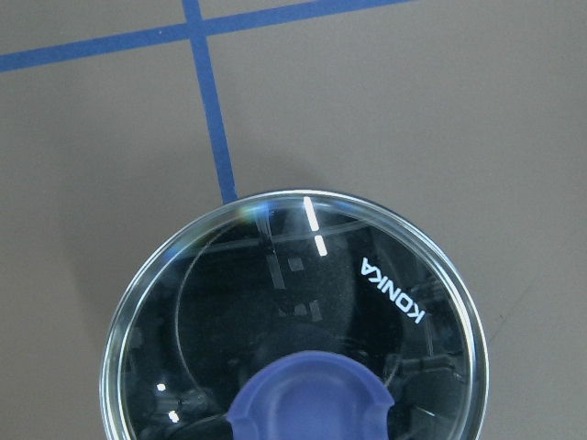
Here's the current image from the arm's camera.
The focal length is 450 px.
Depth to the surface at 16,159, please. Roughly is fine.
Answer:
Looks like 28 centimetres.
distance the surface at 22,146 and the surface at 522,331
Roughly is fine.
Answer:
It's about 35 centimetres.
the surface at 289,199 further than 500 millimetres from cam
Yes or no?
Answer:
no
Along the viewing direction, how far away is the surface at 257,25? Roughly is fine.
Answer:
Close to 28 centimetres.
